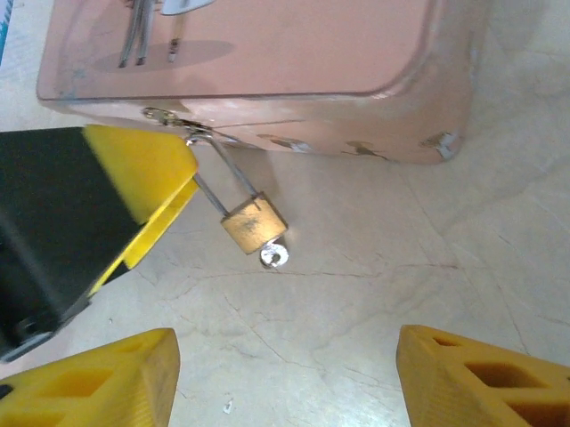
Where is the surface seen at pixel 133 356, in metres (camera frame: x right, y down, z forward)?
(-0.032, 0.030, 0.074)

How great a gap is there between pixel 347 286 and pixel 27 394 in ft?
0.49

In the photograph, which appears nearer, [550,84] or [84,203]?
[84,203]

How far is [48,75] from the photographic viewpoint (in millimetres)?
217

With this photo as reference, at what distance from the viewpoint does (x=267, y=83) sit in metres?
0.12

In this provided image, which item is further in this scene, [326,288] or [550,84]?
[326,288]

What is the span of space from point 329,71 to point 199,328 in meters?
0.19

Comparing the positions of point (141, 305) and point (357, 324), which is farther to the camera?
point (141, 305)

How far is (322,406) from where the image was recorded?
0.19m

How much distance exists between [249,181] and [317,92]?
126 millimetres

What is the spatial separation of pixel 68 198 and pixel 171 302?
0.17 m

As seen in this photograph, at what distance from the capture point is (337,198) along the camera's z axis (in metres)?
0.20

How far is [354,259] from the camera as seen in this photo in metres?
0.19

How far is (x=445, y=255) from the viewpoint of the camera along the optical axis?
6.41 inches

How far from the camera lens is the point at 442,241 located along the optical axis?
16.4 centimetres

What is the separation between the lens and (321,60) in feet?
0.36

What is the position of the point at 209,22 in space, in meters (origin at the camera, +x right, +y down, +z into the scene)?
(-0.029, -0.079, 0.142)
